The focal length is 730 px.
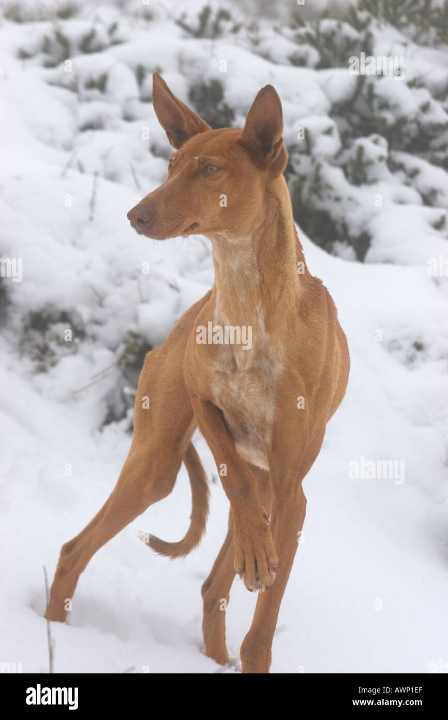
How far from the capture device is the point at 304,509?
3.05m

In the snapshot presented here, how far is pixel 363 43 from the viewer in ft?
32.6

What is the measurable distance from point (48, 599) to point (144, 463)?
0.99 meters

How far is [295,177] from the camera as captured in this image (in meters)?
8.23

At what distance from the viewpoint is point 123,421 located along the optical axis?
614cm

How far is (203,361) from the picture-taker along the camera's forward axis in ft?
10.0

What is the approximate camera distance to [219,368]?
9.88 feet

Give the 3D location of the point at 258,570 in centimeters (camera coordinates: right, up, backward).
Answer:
(13, -80, -275)

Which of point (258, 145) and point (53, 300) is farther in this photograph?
point (53, 300)

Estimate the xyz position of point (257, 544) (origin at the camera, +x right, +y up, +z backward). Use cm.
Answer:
(13, -71, -279)

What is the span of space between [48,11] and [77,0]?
793mm

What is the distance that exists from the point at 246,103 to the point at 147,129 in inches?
47.6

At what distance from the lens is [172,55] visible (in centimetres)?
899

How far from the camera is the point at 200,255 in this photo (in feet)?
23.2

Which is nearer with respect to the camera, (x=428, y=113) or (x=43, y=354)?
(x=43, y=354)

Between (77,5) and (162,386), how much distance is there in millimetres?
9236

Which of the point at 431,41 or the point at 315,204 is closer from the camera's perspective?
the point at 315,204

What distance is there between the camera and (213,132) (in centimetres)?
294

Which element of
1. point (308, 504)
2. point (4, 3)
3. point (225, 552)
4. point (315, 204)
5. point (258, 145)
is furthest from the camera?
point (4, 3)

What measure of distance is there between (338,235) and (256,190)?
17.9 feet

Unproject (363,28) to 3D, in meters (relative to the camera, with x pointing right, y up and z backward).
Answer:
(1.96, 4.65, -10.18)

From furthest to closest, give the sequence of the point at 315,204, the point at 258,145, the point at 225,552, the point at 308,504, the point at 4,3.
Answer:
1. the point at 4,3
2. the point at 315,204
3. the point at 308,504
4. the point at 225,552
5. the point at 258,145

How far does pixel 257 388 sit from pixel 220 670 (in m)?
1.60
